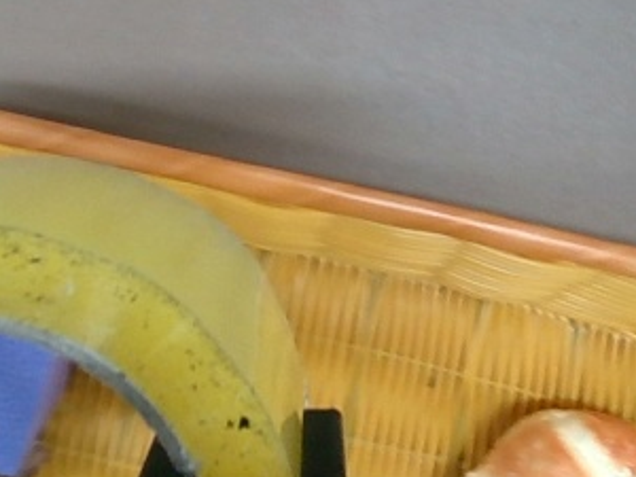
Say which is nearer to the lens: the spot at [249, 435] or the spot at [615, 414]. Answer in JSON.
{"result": "spot at [249, 435]"}

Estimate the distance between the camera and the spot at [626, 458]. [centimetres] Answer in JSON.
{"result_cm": 31.6}

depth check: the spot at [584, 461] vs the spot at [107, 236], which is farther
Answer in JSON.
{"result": "spot at [584, 461]"}

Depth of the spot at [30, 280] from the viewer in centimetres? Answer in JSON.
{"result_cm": 11.7}

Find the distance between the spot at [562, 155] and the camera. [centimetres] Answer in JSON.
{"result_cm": 33.8}

